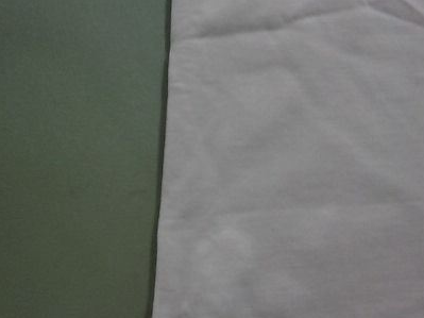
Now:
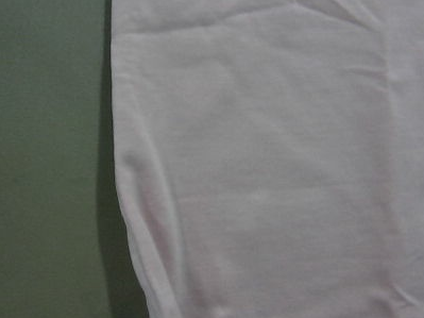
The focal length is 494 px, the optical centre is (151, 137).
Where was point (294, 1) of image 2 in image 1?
[366, 4]
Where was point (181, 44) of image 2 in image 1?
[244, 49]
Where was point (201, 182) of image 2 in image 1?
[265, 196]
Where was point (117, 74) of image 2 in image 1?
[177, 81]
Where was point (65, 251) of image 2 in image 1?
[122, 267]
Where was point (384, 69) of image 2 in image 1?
out of view
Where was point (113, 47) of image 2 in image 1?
[173, 52]
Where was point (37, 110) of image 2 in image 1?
[94, 118]
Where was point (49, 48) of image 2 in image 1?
[107, 53]
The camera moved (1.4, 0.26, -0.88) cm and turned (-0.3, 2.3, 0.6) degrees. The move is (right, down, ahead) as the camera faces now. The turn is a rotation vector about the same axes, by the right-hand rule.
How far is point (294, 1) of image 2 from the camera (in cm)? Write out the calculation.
Match in image 1: (366, 4)
Lens distortion: small
Corrected for the turn = (366, 4) rotated by (0.3, -2.3, -0.6) degrees = (342, 1)
Shift in x = 342 - 294 = 48 px
Pixels from centre = 342 - 151 = 191 px
Depth = (focal length * move right - pixels from centre * move ahead) / shift = (494 * 1.4 - 191 * (-0.88)) / 48 = (691.6 - (-168.08)) / 48 = 859.68 / 48 = 17.9 cm
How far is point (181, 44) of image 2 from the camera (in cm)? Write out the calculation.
Match in image 1: (244, 49)
Lens distortion: small
Corrected for the turn = (244, 49) rotated by (0.3, -2.3, -0.6) degrees = (223, 46)
Shift in x = 223 - 181 = 42 px
Pixels from centre = 223 - 151 = 72 px
Depth = (focal length * move right - pixels from centre * move ahead) / shift = (494 * 1.4 - 72 * (-0.88)) / 42 = (691.6 - (-63.36)) / 42 = 754.96 / 42 = 18.0 cm
